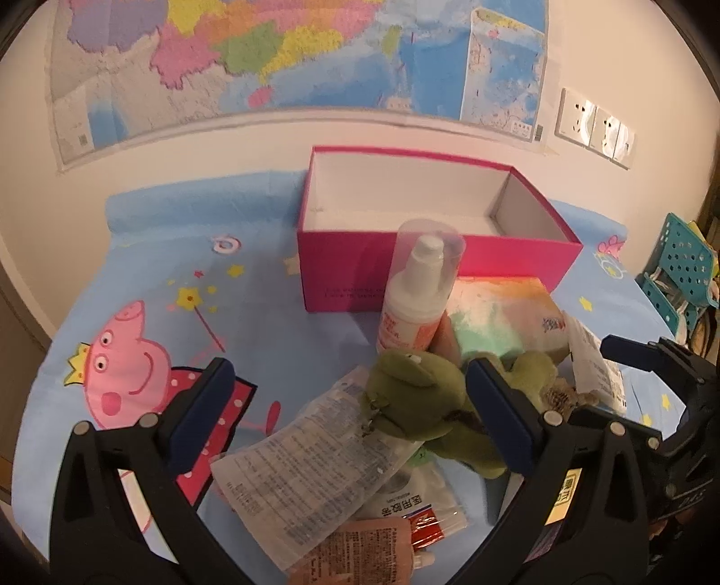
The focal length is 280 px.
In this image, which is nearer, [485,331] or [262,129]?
[485,331]

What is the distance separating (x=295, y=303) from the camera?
268 mm

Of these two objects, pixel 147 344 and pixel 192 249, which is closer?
pixel 147 344

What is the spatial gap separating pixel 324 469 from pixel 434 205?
0.354m

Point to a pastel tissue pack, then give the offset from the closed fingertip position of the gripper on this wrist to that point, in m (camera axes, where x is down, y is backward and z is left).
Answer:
(500, 314), offset (-0.011, -0.058, -0.116)

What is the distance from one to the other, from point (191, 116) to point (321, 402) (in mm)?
406

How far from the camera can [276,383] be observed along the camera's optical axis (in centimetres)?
20.2

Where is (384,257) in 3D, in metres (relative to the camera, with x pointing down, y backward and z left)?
(-0.020, -0.216, -0.028)

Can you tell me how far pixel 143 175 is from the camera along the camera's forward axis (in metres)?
0.353

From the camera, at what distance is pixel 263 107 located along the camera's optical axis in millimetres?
306

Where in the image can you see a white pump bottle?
(419,292)

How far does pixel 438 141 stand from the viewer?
342 millimetres

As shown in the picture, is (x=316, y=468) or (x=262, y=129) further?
(x=262, y=129)

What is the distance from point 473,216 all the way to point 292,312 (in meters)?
0.308

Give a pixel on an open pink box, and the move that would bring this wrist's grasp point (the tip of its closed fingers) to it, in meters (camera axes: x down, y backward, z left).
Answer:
(345, 263), offset (-0.051, -0.089, 0.003)

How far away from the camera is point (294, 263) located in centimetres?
31.1

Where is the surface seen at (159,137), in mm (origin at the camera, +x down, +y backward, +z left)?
(-228, -314, 298)

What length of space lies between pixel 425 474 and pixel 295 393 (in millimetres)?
113

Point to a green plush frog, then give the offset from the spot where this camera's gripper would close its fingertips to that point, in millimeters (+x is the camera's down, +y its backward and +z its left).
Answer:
(419, 401), offset (29, -7, -38)

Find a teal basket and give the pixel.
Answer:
[680, 269]

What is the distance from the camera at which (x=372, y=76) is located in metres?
0.281

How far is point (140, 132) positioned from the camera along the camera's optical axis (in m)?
0.300
